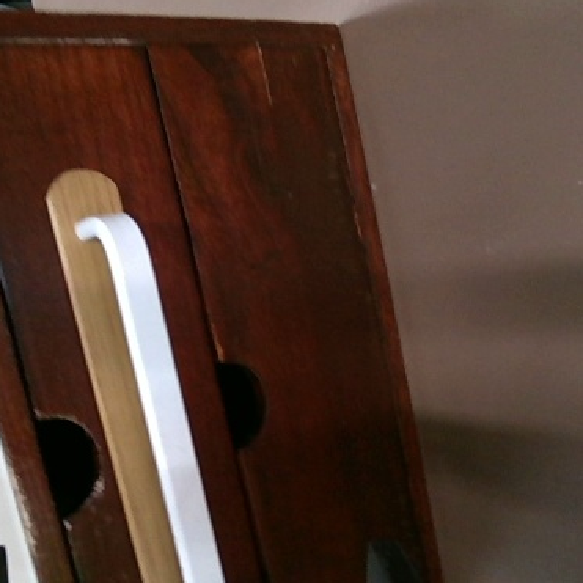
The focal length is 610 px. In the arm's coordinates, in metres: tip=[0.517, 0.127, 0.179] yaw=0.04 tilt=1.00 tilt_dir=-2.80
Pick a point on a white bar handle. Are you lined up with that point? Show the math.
White bar handle: at (154, 431)
Going straight down, the gripper lands at: (547, 353)
Error right in the picture ≈ -0.055 m
Error up in the picture ≈ -0.009 m
Picture right, in the arm's axes = (cos(yaw), sin(yaw)) = (cos(0.04), sin(0.04)) = (0.999, 0.040)
Picture up, in the arm's axes = (-sin(yaw), cos(yaw)) = (-0.040, 0.999)
Move = error right × picture right + error up × picture up = -0.055 × (0.999, 0.040) + (-0.009) × (-0.040, 0.999) = (-0.055, -0.011) m
Target = tip + move = (0.517, 0.127) + (-0.055, -0.011) = (0.462, 0.116) m
Distance to move = √((-0.055)² + (-0.011)²) = 0.056 m
Lined up (within 0.02 m)? 0.056 ≥ 0.02, so no
